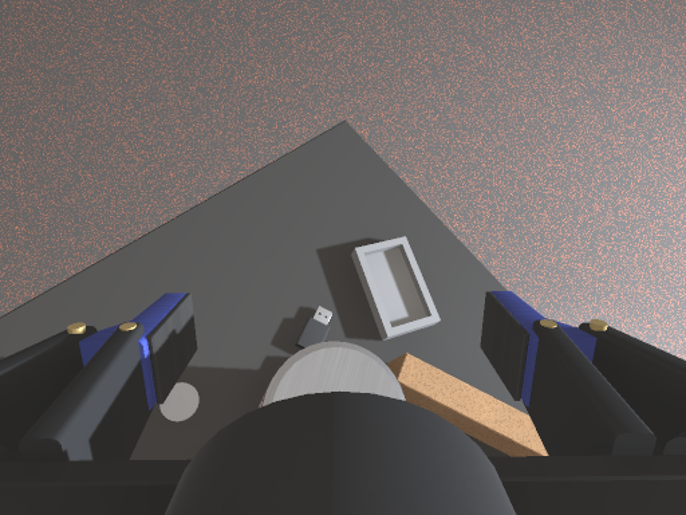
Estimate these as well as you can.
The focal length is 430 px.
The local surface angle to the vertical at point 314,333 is 90 deg.
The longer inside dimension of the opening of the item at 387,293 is 66 mm.
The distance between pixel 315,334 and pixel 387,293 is 72 mm.
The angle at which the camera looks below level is 63 deg.
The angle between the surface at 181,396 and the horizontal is 0 deg.
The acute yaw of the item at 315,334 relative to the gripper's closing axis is 65 deg.
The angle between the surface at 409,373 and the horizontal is 1 deg.
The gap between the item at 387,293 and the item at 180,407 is 143 mm.
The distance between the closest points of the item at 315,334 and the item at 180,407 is 75 mm.
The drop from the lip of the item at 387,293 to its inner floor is 8 mm.
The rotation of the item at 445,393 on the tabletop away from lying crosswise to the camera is 24 deg.
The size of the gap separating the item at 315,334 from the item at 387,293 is 34 mm.
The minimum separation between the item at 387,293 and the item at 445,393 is 18 mm.
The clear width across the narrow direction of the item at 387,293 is 36 mm.
